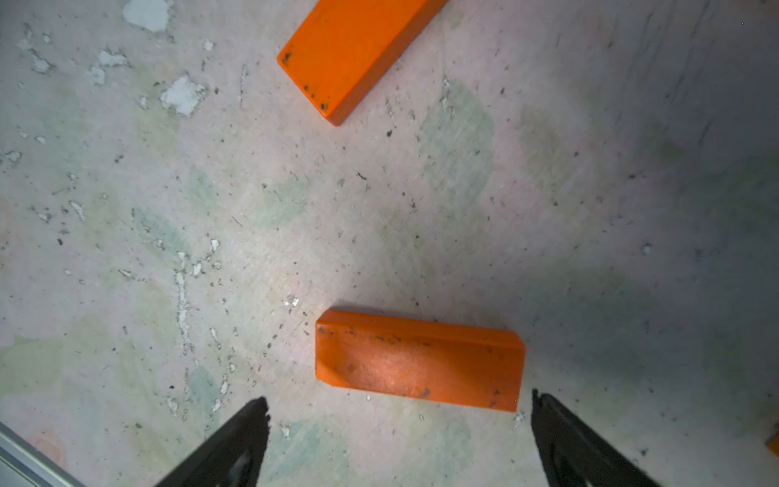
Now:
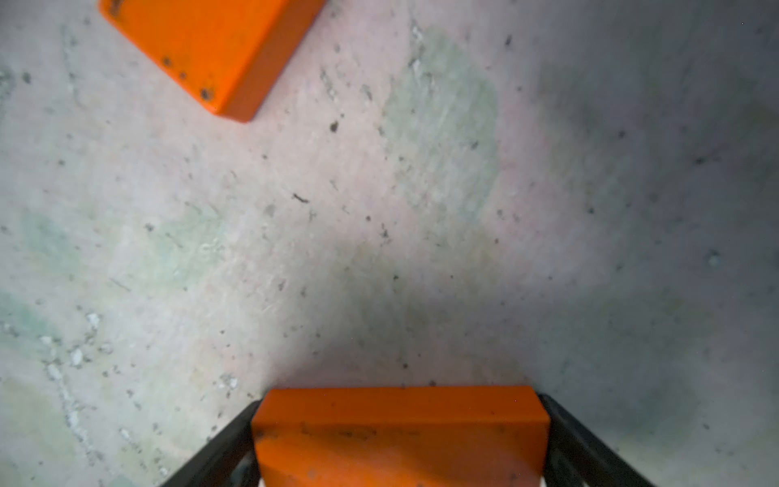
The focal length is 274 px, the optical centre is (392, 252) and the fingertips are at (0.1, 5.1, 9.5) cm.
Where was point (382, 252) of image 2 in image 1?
[410, 218]
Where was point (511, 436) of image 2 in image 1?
[497, 357]
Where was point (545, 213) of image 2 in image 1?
[523, 202]
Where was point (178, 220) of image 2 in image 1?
[283, 183]
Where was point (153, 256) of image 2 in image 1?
[262, 204]
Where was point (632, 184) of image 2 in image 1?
[584, 188]
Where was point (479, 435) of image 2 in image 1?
[473, 353]
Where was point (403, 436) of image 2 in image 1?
[419, 345]
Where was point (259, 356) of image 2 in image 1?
[316, 283]
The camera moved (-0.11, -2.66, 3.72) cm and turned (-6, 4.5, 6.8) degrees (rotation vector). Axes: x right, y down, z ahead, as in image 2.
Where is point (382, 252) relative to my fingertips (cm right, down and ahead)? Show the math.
Match in image 1: (410, 218)
Lens distortion: small
Without the rotation = (410, 218) rotated by (6, -4.5, -6.8) degrees = (383, 188)
Shift in y = 188 - 252 = -64 px
Pixels from centre = 188 - 252 = -64 px
Depth = (focal length × move down - pixels from centre × move ahead) / shift = (274 × (-2.66) - (-64) × 3.72) / (-64) = (-728.84 - (-238.08)) / (-64) = -490.76 / (-64) = 7.7 cm
Right of the camera = (x - centre x) × depth / focal length = (382 - 392) × 7.7 / 274 = -0.3 cm
Down from the camera = (y - centre y) × depth / focal length = (252 - 252) × 7.7 / 274 = 0.0 cm
Offset = (right, down, depth) - fingertips = (-0.3, 0.0, 7.7) - (0.1, 5.1, 9.5) = (-0.4, -5.1, -1.8) cm
Would closing now pinch that exact spot? no
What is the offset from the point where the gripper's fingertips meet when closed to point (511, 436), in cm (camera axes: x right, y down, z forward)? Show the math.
Match in image 1: (497, 357)
Lens distortion: small
Without the rotation = (497, 357) rotated by (6, -4.5, -6.8) degrees = (479, 312)
Shift in y = 312 - 436 = -124 px
Pixels from centre = 312 - 252 = 60 px
Depth = (focal length × move down - pixels from centre × move ahead) / shift = (274 × (-2.66) - 60 × 3.72) / (-124) = (-728.84 - 223.2) / (-124) = -952.04 / (-124) = 7.7 cm
Right of the camera ≈ 3.3 cm
Down from the camera ≈ 4.8 cm
Offset = (right, down, depth) - fingertips = (3.3, 4.8, 7.7) - (0.1, 5.1, 9.5) = (3.2, -0.3, -1.8) cm
Would closing now pinch that exact spot? maybe
